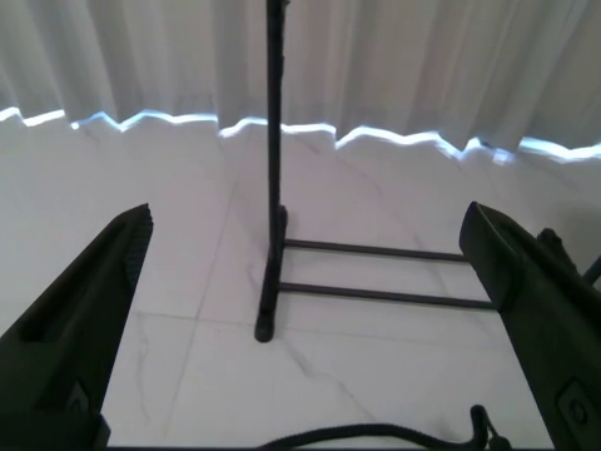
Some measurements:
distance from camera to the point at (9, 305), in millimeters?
877 mm.

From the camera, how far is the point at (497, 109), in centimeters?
137.1 cm.

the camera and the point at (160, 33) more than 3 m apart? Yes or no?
No.

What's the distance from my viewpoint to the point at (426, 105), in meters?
1.395 m.

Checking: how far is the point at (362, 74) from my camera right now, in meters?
1.328 m.

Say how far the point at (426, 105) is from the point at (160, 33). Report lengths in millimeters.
903 mm.

